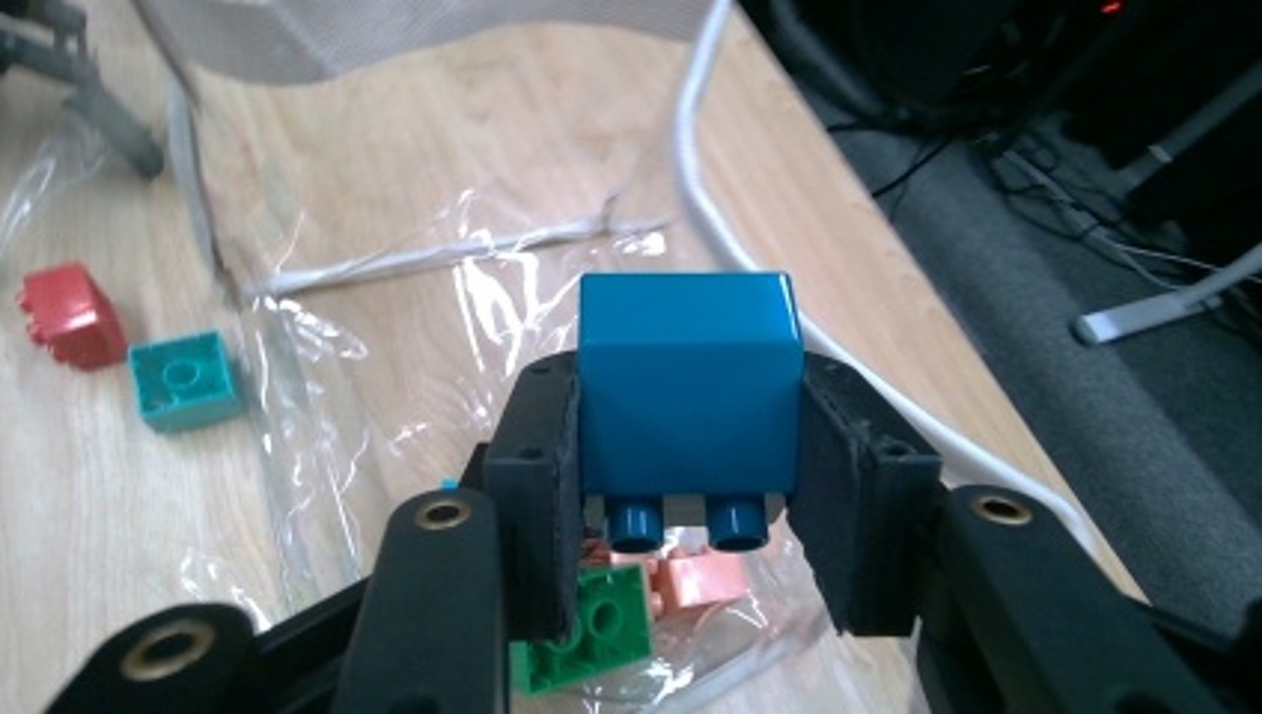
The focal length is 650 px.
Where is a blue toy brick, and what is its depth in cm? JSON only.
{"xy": [183, 367], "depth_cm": 25.9}
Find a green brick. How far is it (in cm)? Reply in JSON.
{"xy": [611, 641], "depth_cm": 21.2}
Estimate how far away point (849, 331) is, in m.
0.394
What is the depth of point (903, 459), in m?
0.065
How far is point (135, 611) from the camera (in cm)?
23.5
